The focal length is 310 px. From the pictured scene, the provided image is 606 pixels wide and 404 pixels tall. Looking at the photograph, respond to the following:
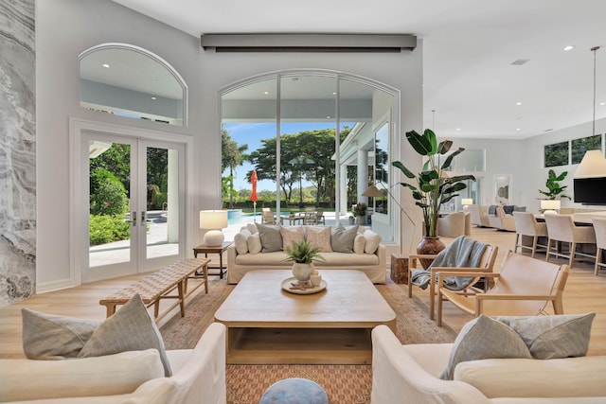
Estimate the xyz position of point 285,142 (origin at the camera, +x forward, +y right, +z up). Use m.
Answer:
(6.04, -0.34, 1.15)

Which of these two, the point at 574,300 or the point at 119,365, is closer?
the point at 119,365

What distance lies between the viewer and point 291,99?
6.04m

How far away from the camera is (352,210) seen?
6133mm

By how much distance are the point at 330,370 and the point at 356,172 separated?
441 cm

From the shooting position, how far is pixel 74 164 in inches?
174

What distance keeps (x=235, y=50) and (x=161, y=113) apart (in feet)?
5.74

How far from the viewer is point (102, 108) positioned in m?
4.79

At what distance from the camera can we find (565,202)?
11.6m

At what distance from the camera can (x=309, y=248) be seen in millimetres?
3107

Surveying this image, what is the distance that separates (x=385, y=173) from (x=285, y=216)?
212cm

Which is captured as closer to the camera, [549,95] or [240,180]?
[240,180]

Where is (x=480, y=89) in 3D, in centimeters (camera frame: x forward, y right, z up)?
(779, 441, 280)

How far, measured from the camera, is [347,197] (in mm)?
6117

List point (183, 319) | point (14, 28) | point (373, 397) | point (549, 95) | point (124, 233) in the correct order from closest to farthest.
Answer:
1. point (373, 397)
2. point (183, 319)
3. point (14, 28)
4. point (124, 233)
5. point (549, 95)

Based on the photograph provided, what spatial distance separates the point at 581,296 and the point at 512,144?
11938 mm

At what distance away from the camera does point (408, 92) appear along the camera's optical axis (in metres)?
5.77

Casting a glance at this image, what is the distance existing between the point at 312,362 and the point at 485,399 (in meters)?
1.68

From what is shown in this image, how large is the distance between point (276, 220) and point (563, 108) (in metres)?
9.34

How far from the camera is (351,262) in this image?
14.4ft

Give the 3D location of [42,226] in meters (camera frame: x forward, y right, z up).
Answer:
(4.16, -3.46, -0.33)

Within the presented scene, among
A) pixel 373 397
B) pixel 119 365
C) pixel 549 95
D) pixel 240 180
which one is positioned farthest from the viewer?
pixel 549 95

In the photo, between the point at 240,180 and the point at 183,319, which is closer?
the point at 183,319
